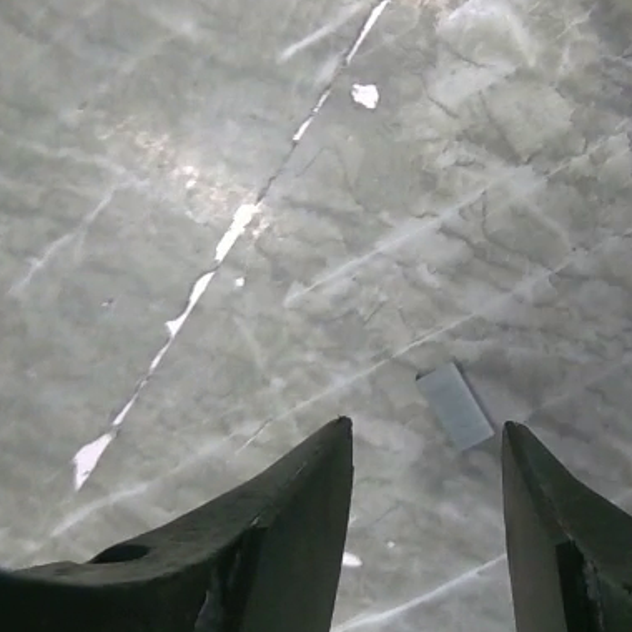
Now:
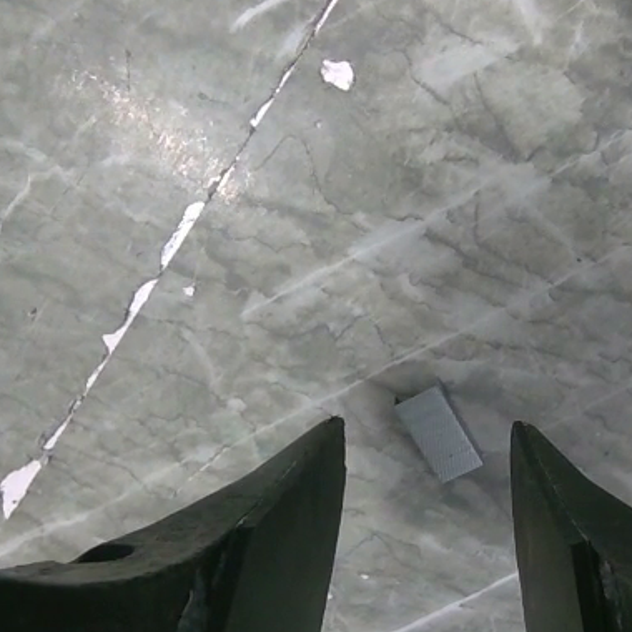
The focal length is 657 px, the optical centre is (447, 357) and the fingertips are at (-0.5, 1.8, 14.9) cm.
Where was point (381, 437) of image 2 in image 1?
[406, 411]
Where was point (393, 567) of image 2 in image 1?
[416, 535]
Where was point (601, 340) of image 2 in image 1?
[596, 320]
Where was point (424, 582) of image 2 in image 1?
[445, 550]
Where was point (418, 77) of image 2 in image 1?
[432, 96]
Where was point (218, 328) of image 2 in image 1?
[264, 314]
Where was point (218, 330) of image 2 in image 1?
[264, 316]
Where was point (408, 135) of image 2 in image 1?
[425, 145]
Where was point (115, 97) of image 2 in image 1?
[183, 119]
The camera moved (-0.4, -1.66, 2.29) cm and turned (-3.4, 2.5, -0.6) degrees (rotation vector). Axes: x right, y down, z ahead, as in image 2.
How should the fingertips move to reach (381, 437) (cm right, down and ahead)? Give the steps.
Same point in image 1: (406, 411)
Lens distortion: small
Corrected for the turn = (406, 411) rotated by (3.4, -2.5, 0.6) degrees = (377, 371)
Shift in y = 371 − 437 = -66 px
Pixels from centre = 371 − 357 = 14 px
Depth = (focal length × move down − pixels from centre × move ahead) ÷ shift = (657 × (-1.66) − 14 × 2.29) ÷ (-66) = (-1090.62 − 32.06) ÷ (-66) = -1122.68 ÷ (-66) = 17.0 cm
Right of the camera = (x − centre x) × depth ÷ focal length = (381 − 447) × 17.0 ÷ 657 = -1.7 cm
Down from the camera = (y − centre y) × depth ÷ focal length = (437 − 357) × 17.0 ÷ 657 = 2.1 cm
Offset = (right, down, depth) − fingertips = (-1.7, 2.1, 17.0) − (-0.5, 1.8, 14.9) = (-1.2, 0.3, 2.1) cm
Would the fingertips close on that exact spot? maybe
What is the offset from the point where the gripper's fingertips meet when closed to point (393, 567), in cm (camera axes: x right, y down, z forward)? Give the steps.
Same point in image 1: (416, 535)
Lens distortion: small
Corrected for the turn = (416, 535) rotated by (3.4, -2.5, 0.6) degrees = (386, 494)
Shift in y = 494 − 567 = -73 px
Pixels from centre = 494 − 357 = 137 px
Depth = (focal length × move down − pixels from centre × move ahead) ÷ shift = (657 × (-1.66) − 137 × 2.29) ÷ (-73) = (-1090.62 − 313.73) ÷ (-73) = -1404.35 ÷ (-73) = 19.2 cm
Right of the camera = (x − centre x) × depth ÷ focal length = (393 − 447) × 19.2 ÷ 657 = -1.6 cm
Down from the camera = (y − centre y) × depth ÷ focal length = (567 − 357) × 19.2 ÷ 657 = 6.1 cm
Offset = (right, down, depth) − fingertips = (-1.6, 6.1, 19.2) − (-0.5, 1.8, 14.9) = (-1.1, 4.3, 4.3) cm
Would the fingertips close on that exact spot? no
